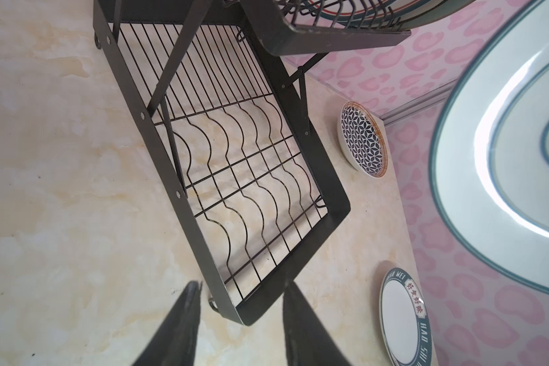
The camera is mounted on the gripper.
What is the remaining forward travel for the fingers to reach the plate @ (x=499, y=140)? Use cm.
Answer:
6.8 centimeters.
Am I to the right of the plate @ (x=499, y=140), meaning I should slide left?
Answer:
No.
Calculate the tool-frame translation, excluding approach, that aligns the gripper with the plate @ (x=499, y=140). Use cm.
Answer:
Right by 16.2 centimeters / up by 3.9 centimeters.
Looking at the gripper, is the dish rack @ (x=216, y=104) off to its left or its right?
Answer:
Left.
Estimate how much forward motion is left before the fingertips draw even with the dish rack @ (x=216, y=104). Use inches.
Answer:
12.5 inches.
